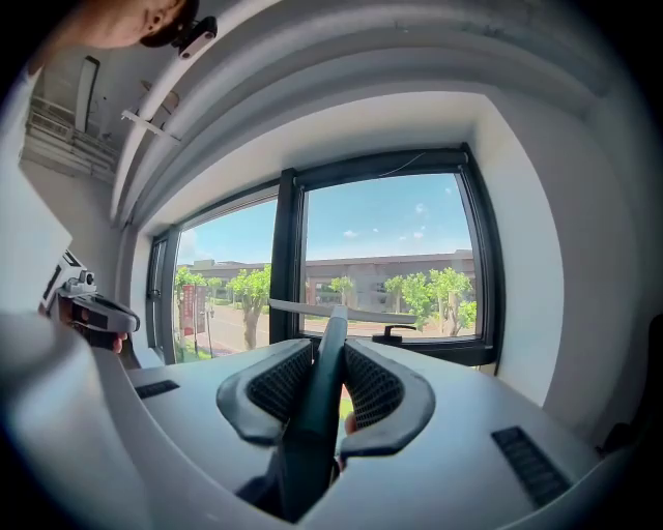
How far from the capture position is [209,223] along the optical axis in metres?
1.173

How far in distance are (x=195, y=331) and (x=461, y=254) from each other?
78.60 inches

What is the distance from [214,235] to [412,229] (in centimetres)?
139.1

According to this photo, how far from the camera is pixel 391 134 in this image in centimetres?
53.7

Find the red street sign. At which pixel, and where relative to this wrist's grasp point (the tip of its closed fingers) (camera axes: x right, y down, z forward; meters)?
[191, 308], offset (-1.282, 0.391, 1.054)

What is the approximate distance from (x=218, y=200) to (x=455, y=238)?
5.040ft

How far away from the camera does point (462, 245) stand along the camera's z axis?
54.7 cm

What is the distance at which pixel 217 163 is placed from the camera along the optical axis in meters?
0.658

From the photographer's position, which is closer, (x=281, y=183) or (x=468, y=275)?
(x=468, y=275)

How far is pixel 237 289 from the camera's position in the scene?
0.941 metres

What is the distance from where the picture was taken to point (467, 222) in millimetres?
540

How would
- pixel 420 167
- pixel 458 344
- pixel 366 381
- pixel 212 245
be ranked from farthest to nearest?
pixel 212 245
pixel 420 167
pixel 458 344
pixel 366 381

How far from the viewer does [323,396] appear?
0.239 ft

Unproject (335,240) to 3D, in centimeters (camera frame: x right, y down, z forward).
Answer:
(3.4, -10.3, 74.6)

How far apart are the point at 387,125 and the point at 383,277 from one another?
2.125 feet

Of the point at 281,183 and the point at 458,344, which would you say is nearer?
the point at 458,344

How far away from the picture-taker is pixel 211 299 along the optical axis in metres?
1.043

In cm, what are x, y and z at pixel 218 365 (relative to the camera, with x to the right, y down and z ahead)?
(-4.8, 4.6, 5.3)
